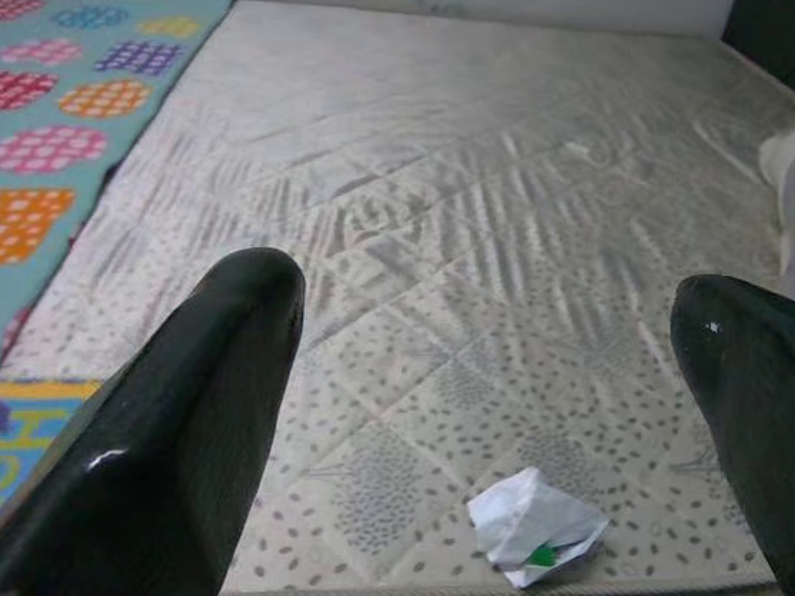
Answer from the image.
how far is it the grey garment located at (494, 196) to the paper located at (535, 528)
My estimate is 461 millimetres.
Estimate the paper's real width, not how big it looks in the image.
I'd estimate 71 millimetres.
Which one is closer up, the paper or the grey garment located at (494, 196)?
The paper, I think.
